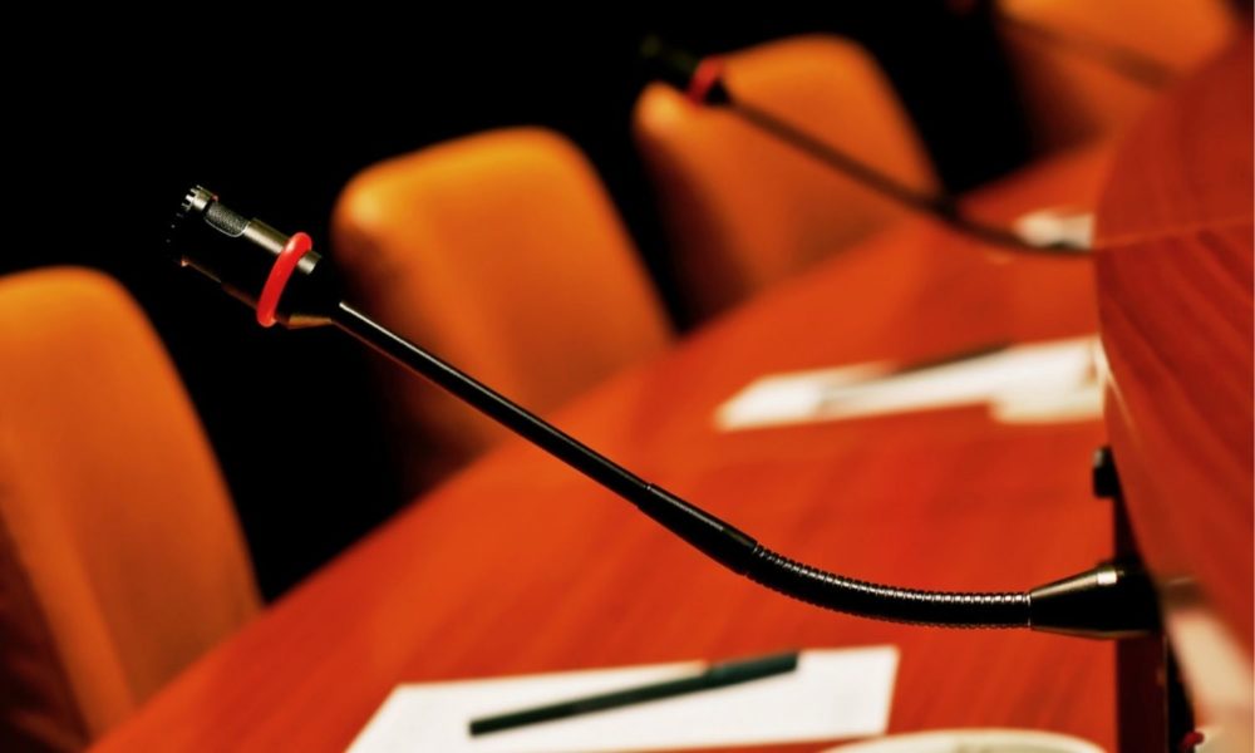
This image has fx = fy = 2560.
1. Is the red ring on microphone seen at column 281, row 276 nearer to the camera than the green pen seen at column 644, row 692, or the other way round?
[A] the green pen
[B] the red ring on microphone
B
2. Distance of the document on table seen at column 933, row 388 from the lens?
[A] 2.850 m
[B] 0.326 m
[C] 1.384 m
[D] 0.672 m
C
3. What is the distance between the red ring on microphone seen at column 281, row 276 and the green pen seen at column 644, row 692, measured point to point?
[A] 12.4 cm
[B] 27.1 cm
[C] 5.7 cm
B
